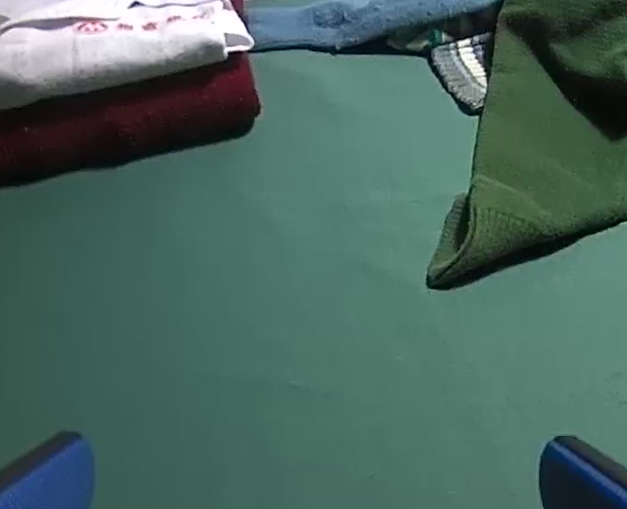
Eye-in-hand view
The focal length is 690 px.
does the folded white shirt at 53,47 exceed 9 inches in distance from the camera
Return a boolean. True
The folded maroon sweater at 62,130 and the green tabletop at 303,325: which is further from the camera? The folded maroon sweater
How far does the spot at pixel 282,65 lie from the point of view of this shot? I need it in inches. Around 19.6 inches
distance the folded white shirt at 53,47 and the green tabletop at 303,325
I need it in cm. Around 22.7 centimeters
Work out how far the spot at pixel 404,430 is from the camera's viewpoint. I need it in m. Around 0.291 meters
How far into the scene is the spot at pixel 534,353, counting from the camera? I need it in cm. Around 31.2 centimeters
